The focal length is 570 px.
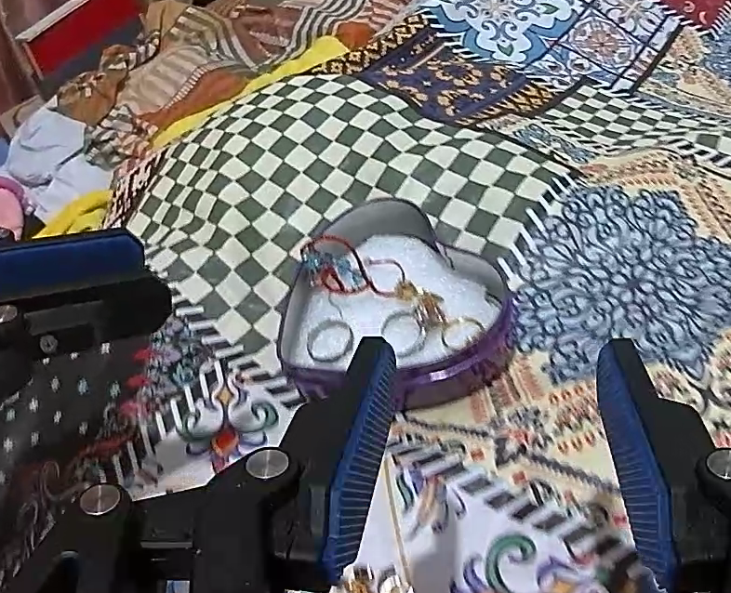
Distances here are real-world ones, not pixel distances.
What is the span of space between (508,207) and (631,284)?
0.076m

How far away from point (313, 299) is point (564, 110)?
0.827ft

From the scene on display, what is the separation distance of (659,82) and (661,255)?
0.867 feet

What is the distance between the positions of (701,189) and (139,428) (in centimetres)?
32.1

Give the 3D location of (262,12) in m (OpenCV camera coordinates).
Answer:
(-0.217, -0.527, 0.994)

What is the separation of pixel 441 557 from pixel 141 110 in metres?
0.812

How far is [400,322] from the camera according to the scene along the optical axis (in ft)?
0.810

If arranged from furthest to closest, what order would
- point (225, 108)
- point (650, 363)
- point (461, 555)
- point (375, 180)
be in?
1. point (225, 108)
2. point (375, 180)
3. point (650, 363)
4. point (461, 555)

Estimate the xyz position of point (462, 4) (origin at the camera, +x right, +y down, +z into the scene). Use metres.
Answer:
(0.079, -0.257, 0.456)

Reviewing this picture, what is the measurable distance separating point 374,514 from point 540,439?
6.5 cm

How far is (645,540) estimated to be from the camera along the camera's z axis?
0.076 meters

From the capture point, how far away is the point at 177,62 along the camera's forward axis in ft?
2.751

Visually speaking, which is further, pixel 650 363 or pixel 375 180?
pixel 375 180

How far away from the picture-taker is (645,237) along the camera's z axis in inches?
10.17

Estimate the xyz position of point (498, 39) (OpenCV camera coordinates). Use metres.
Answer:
(0.111, -0.223, 0.455)

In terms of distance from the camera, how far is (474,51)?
447mm

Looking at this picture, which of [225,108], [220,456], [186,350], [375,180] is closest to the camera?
[220,456]

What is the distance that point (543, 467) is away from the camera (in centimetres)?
19.0

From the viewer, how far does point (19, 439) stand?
26.3 cm

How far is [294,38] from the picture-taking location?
3.041 feet

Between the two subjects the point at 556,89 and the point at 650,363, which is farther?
the point at 556,89

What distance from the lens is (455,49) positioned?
44.7cm
